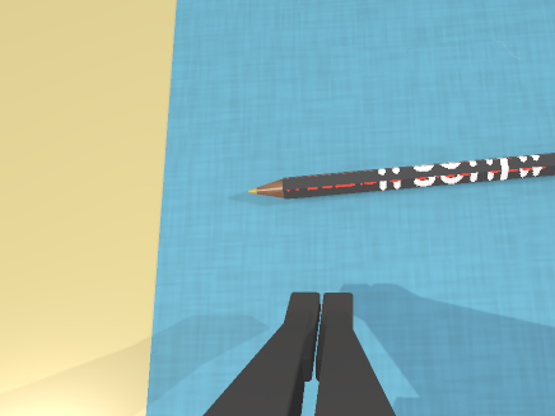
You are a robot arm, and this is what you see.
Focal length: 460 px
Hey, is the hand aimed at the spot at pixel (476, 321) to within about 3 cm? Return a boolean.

False

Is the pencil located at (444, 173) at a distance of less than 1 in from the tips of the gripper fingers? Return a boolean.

False

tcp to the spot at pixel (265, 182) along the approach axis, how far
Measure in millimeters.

45 mm

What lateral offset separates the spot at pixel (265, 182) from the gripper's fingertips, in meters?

Left: 0.026 m

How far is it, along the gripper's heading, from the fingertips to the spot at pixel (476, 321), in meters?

0.011 m

